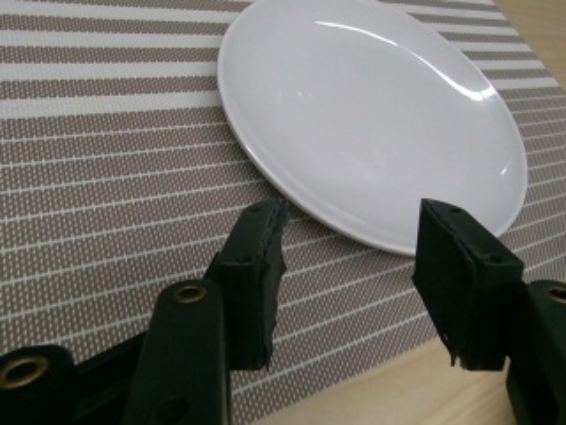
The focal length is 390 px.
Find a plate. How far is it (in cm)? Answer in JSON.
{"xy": [372, 119], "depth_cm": 24.2}
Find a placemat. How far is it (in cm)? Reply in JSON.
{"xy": [103, 179], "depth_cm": 16.8}
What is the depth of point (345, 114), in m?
0.237
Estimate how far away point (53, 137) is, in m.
0.170
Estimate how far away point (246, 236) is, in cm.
8.3
